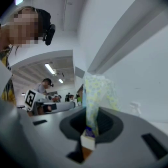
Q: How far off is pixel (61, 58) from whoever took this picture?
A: approximately 229.4 cm
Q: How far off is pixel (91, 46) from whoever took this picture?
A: approximately 52.4 cm
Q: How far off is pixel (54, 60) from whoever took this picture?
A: approximately 233.6 cm
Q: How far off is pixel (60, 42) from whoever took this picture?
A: approximately 99.4 cm
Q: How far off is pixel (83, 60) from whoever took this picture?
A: approximately 89.9 cm
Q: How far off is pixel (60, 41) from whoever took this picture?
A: approximately 100.4 cm
